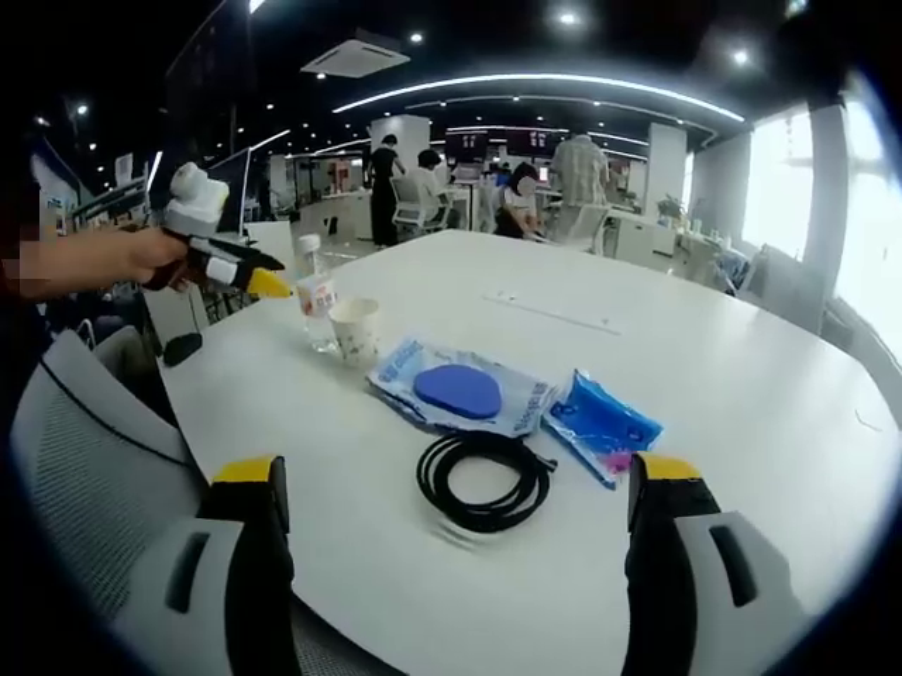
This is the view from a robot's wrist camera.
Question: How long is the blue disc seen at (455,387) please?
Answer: 10.9cm

